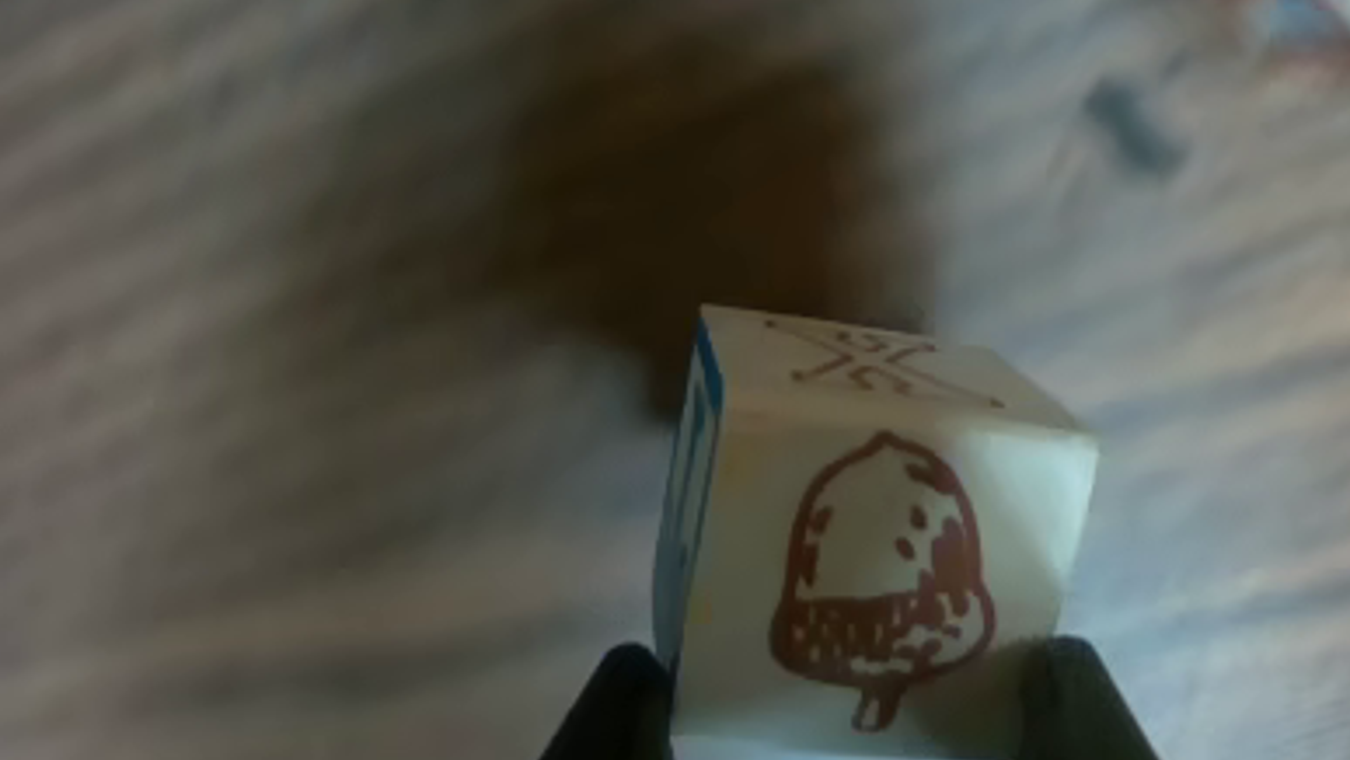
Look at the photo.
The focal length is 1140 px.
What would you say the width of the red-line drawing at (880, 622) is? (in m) 0.019 meters
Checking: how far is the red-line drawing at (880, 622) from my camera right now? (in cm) 8.8 centimeters
